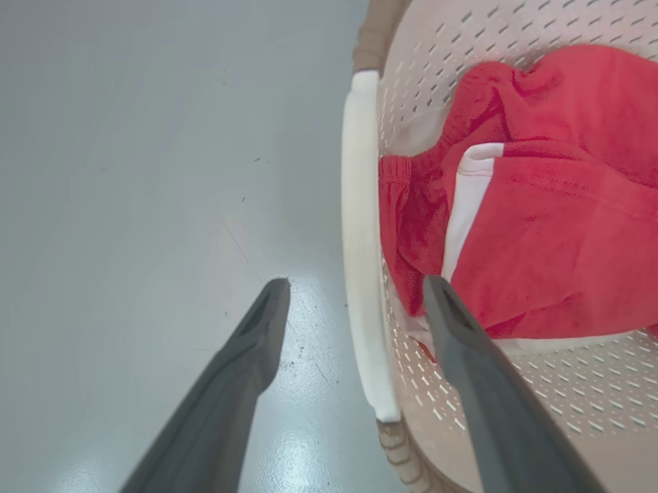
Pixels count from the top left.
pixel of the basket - (x=611, y=410)
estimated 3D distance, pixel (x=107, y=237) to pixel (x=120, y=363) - 9.9 cm
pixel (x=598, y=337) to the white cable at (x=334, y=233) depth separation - no white cable in view
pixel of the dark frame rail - no dark frame rail in this image
